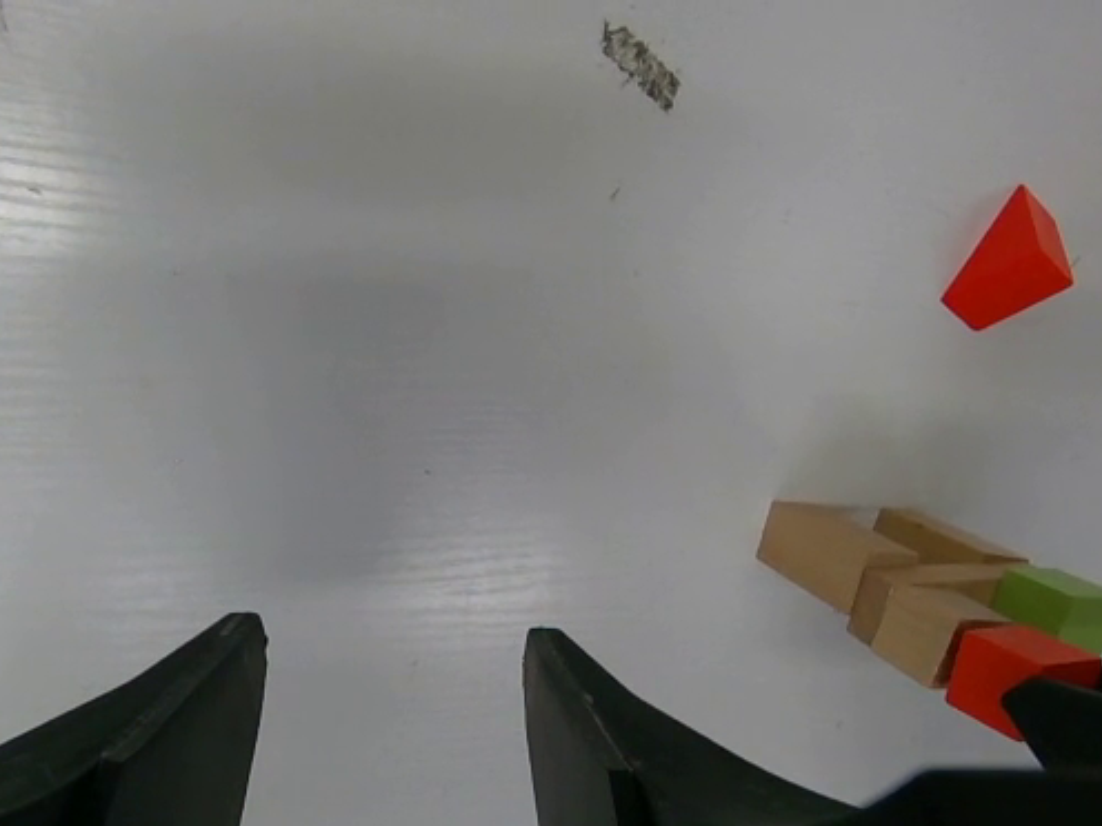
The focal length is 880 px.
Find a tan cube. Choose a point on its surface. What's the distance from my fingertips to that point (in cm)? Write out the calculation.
Where the fingertips would meet: at (388, 638), depth ~ 14.9 cm
Tan cube: at (925, 622), depth ~ 27.1 cm
Forward = object depth - fingertip depth = 27.1 - 14.9 = 12.2 cm
Right of the fingertips ~ 16.3 cm
Down from the fingertips ~ 0.9 cm
Distance = sqrt(forward**2 + right**2 + down**2) = sqrt(12.2**2 + 16.3**2 + 0.9**2) = 20.4 cm
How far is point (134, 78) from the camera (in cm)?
22.1
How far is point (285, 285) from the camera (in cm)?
25.1
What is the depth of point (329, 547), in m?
0.29
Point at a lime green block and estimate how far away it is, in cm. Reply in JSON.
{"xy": [1049, 600], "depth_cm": 28.1}
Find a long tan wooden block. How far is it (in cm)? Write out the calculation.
Location: (816, 545)
Edge pixels: (811, 591), (852, 520)
Apparent size = sqrt((852 - 811)**2 + (591 - 520)**2) = 82 px
Physical size ~ 3.1 cm
Distance = focal length * physical size / apparent size = 880 * 3.1 / 82 = 33.3 cm
